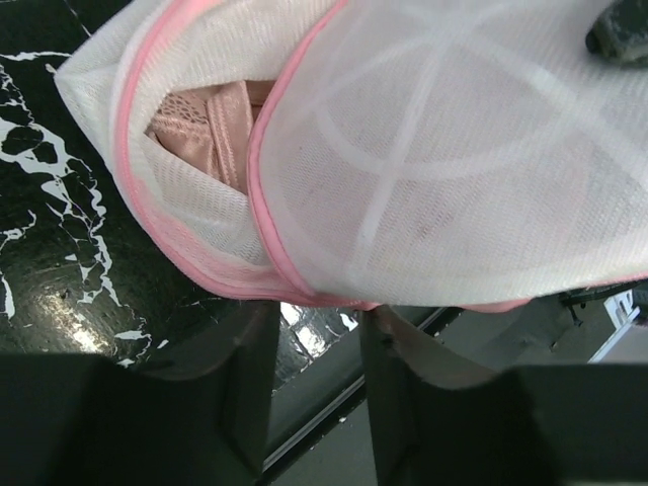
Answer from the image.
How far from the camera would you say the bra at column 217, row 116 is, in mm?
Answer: Maybe 157 mm.
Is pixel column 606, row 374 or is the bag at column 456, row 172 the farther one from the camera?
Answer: Probably the bag at column 456, row 172.
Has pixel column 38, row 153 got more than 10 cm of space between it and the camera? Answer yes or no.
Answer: yes
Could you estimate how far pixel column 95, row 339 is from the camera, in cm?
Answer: I'd estimate 19.6 cm.
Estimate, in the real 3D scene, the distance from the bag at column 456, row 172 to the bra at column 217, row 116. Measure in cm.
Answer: Straight line: 10.3 cm.
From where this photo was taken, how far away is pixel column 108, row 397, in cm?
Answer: Around 3.9 cm.
